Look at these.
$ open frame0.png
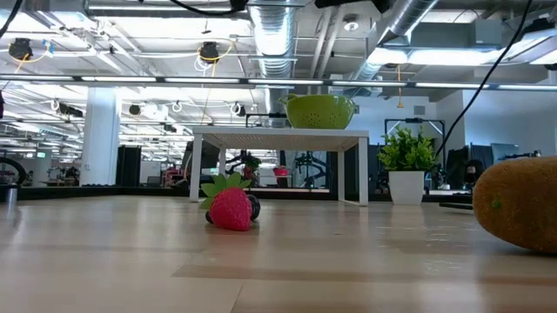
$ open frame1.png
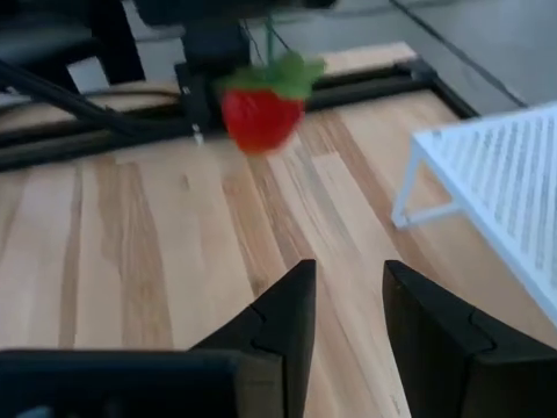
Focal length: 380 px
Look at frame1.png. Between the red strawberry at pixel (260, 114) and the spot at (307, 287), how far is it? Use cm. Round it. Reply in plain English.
The real-world distance between the spot at (307, 287) and the red strawberry at pixel (260, 114) is approximately 5 centimetres.
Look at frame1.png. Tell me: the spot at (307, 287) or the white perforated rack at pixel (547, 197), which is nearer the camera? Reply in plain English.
In the depth comparison of the spot at (307, 287) and the white perforated rack at pixel (547, 197), the closer one is the spot at (307, 287).
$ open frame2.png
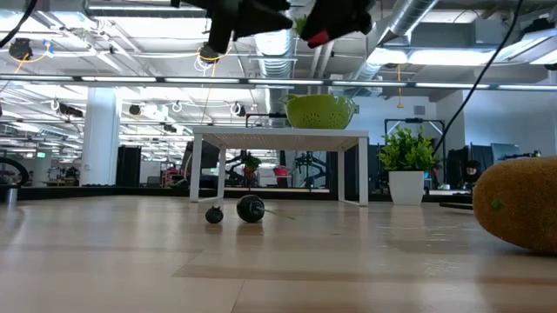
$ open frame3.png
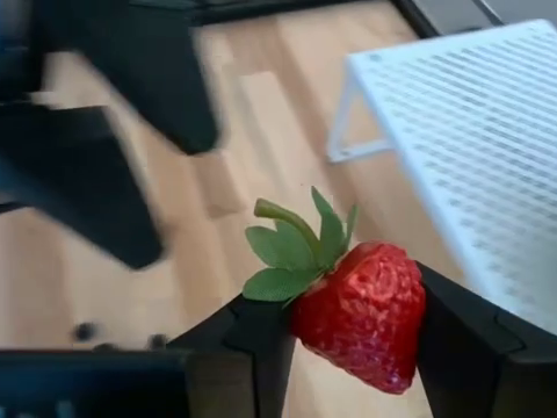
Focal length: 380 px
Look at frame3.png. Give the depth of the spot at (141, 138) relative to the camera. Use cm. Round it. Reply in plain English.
The spot at (141, 138) has a depth from the camera of 43 centimetres.
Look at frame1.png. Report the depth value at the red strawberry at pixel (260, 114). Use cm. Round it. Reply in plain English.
Seen from the camera, the red strawberry at pixel (260, 114) lies at a depth of 11 centimetres.
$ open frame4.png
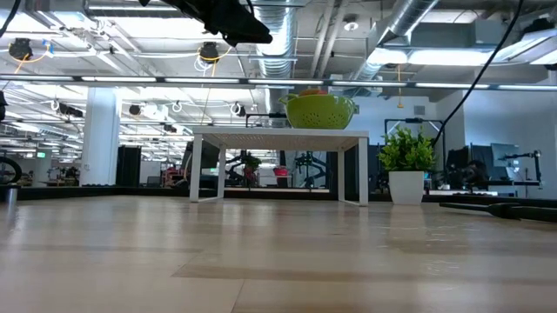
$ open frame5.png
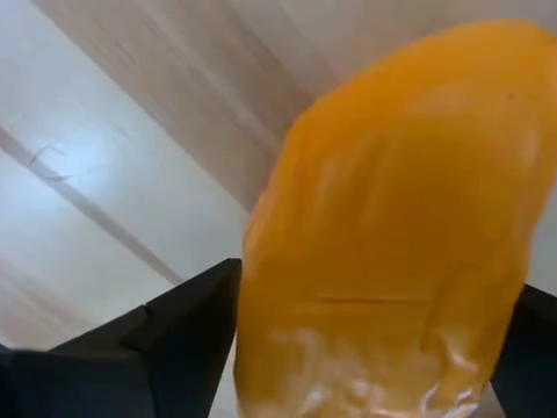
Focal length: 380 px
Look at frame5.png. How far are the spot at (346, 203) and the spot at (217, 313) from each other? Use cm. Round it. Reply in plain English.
distance from the spot at (346, 203) to the spot at (217, 313) is roughly 4 centimetres
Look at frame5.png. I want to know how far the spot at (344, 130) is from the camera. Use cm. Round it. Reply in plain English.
The distance between the lens and the spot at (344, 130) is 7 centimetres.
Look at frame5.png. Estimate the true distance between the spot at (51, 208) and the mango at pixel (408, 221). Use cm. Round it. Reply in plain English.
The spot at (51, 208) and the mango at pixel (408, 221) sit about 11 centimetres from each other.
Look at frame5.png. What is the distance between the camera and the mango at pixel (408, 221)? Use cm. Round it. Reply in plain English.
Along the camera's viewing axis, the mango at pixel (408, 221) is 7 centimetres out.
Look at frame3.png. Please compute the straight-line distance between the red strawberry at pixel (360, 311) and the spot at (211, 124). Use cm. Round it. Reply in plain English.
Going straight from the red strawberry at pixel (360, 311) to the spot at (211, 124) covers 5 centimetres.
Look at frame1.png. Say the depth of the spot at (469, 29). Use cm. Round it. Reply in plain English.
The distance from the camera to the spot at (469, 29) is 268 centimetres.
